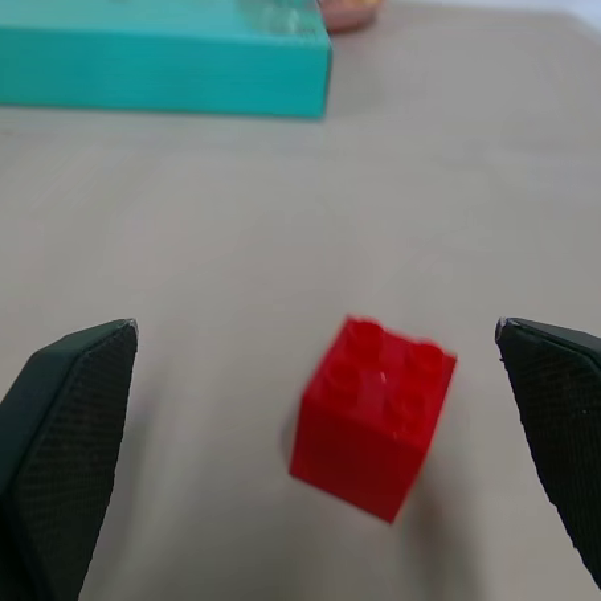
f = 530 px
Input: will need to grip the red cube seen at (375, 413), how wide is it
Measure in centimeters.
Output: 3
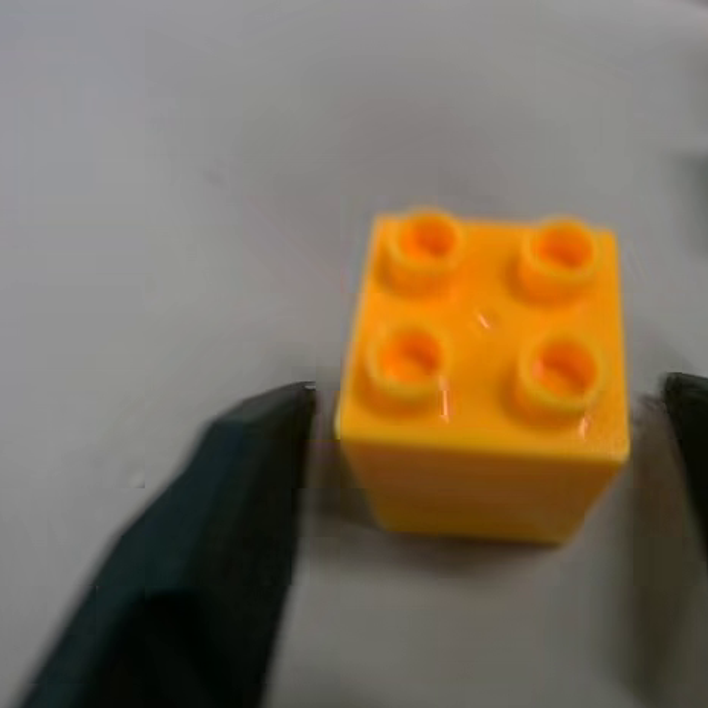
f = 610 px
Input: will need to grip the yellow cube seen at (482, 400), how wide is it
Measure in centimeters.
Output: 3
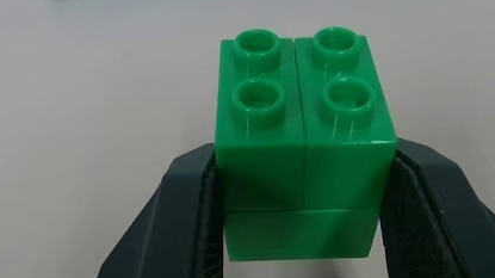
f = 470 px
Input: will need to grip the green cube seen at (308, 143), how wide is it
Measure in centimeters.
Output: 3
